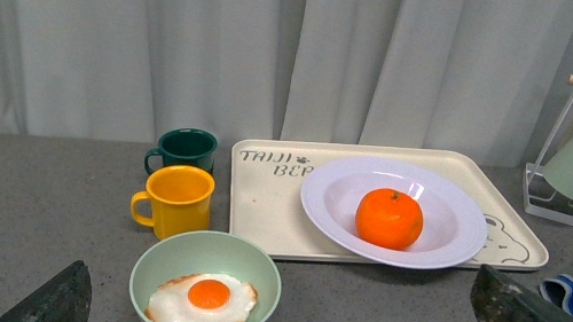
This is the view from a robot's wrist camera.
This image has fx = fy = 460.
Q: From the camera's point of view, is the orange located at (390, 221) or the cream tray located at (271, 170) farther away?
A: The cream tray.
Q: Can you estimate how wide the orange located at (390, 221) actually is in inches?
A: About 2.9 inches.
Q: What is the depth value of the plate located at (454, 234) in inches?
A: About 21.8 inches.
